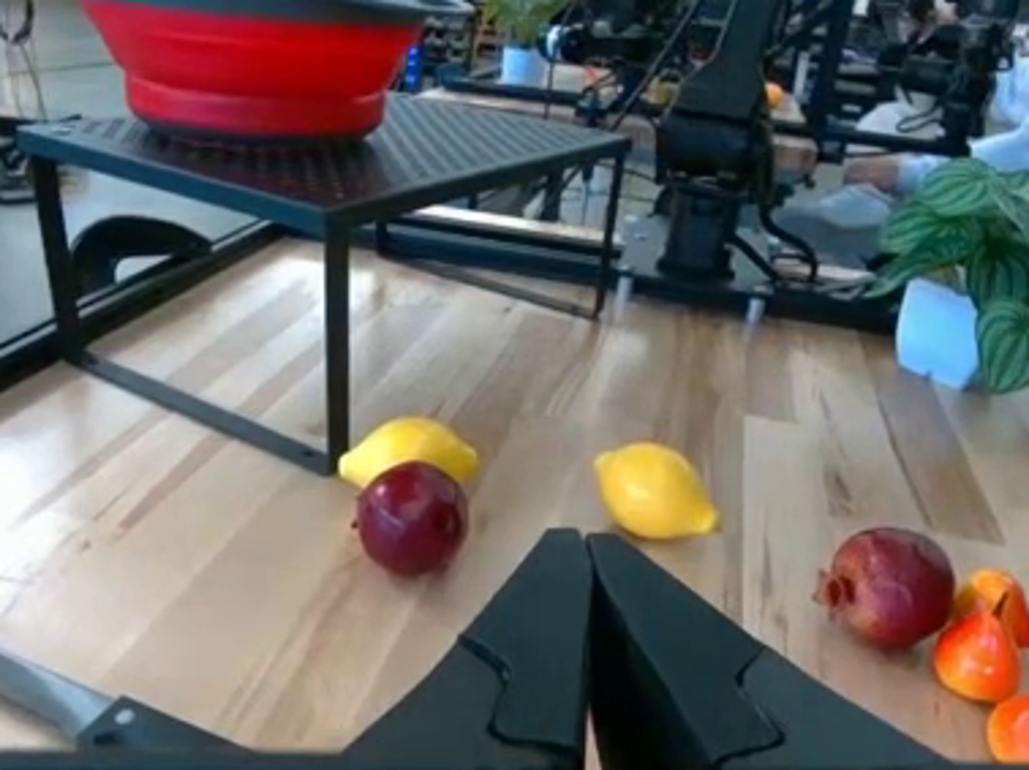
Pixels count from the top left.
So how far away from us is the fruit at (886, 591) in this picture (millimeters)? 354
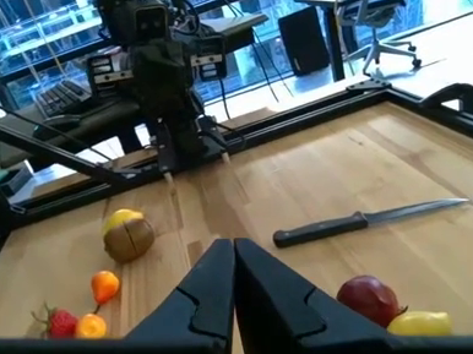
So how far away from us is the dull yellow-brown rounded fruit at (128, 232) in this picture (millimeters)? 517
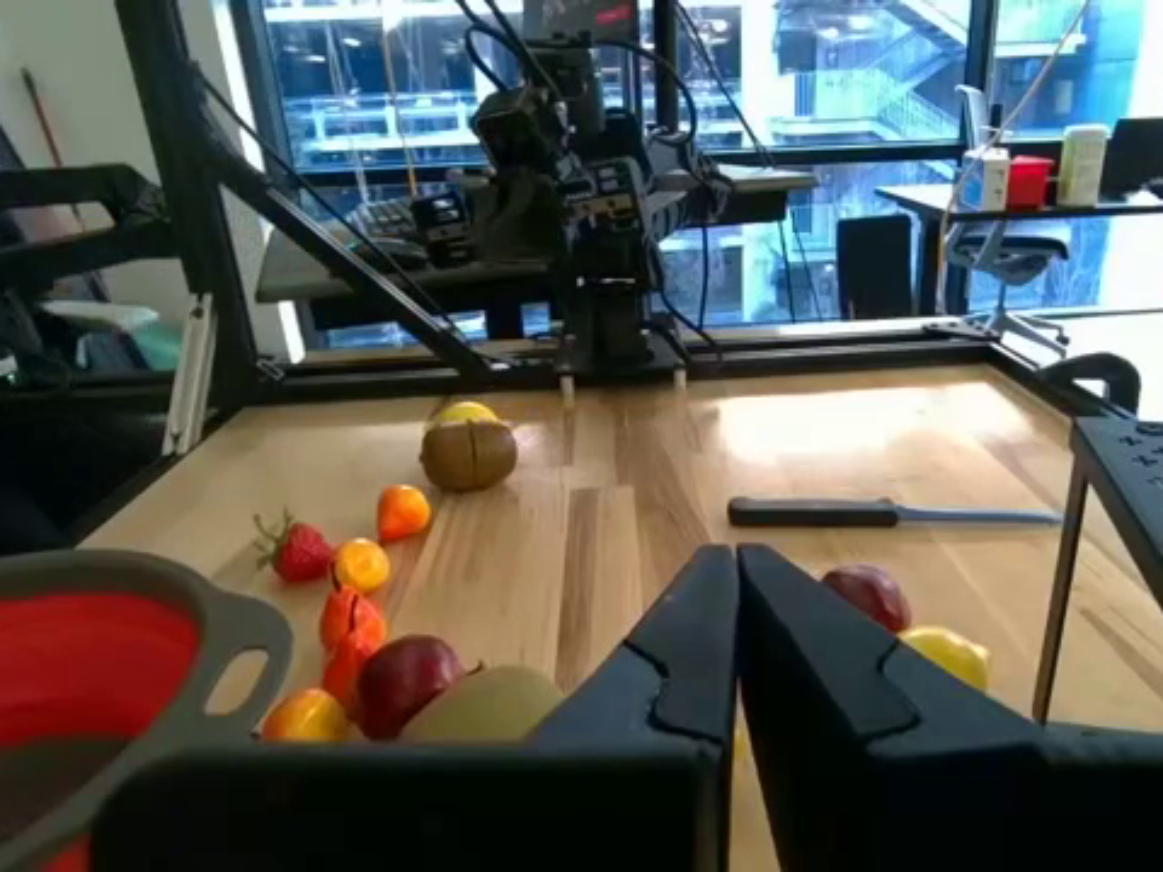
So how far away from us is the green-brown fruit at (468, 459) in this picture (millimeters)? 541
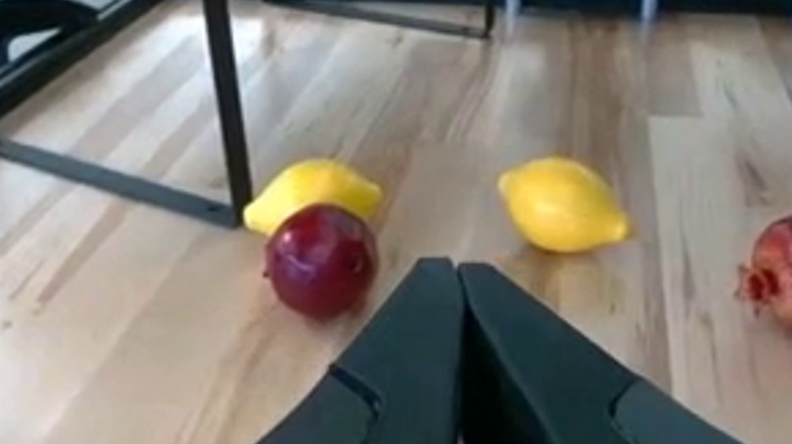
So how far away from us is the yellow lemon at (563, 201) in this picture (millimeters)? 409
